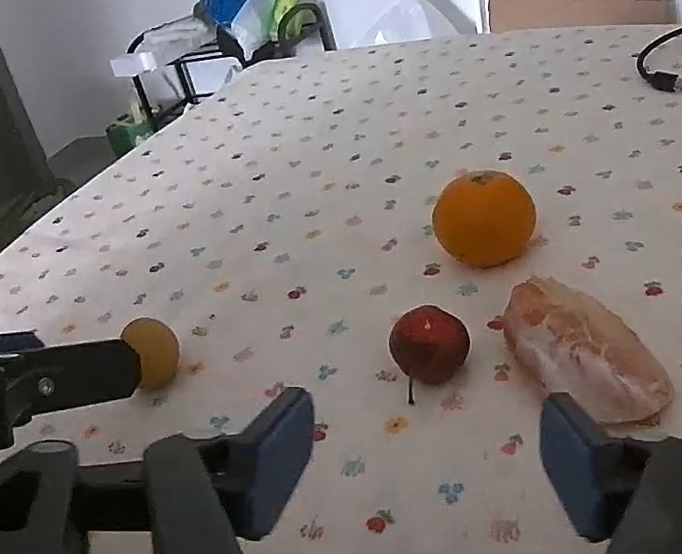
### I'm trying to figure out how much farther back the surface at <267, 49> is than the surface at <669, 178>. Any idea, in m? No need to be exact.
1.6 m

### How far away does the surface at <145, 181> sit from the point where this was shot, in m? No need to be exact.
0.4 m

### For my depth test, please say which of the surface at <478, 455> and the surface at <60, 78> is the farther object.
the surface at <60, 78>

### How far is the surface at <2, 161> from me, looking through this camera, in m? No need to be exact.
2.5 m

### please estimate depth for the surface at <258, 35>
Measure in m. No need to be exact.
1.8 m

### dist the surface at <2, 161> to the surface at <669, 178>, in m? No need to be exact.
2.8 m

